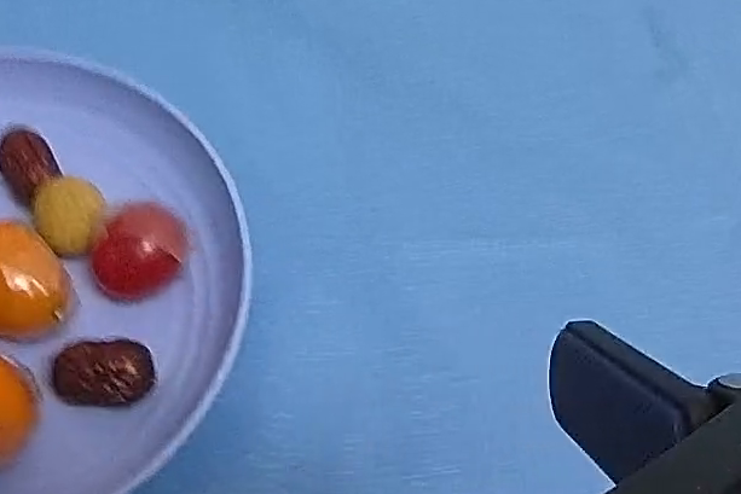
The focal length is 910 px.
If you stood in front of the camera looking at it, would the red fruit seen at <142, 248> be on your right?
Yes
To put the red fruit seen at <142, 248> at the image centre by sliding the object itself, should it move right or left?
Right
